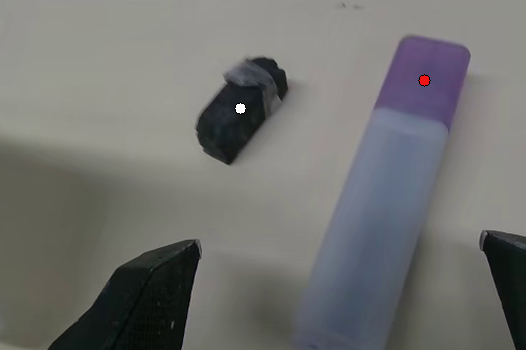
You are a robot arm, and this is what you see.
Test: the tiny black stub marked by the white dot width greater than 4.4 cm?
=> no
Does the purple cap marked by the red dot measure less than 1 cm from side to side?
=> no
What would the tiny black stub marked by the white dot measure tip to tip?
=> 4.3 cm
